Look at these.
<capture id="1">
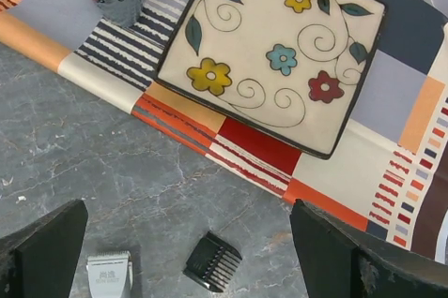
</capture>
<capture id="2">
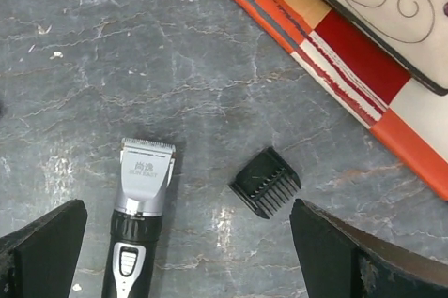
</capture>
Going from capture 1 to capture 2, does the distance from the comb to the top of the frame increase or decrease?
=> decrease
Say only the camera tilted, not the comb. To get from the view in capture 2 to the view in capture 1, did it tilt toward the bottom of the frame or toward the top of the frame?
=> toward the top of the frame
